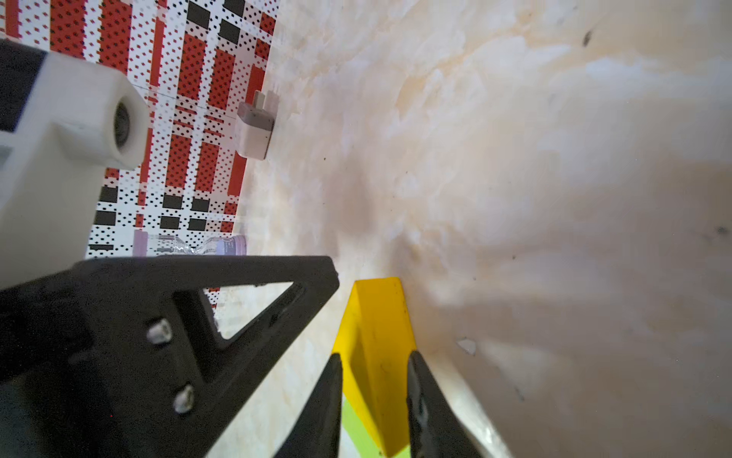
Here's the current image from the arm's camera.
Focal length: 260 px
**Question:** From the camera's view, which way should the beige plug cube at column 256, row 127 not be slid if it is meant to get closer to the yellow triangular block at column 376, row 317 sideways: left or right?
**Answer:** left

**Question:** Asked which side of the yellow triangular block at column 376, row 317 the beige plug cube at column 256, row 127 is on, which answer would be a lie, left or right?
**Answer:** right

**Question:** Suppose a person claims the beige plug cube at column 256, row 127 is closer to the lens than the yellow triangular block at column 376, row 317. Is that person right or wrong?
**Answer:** wrong

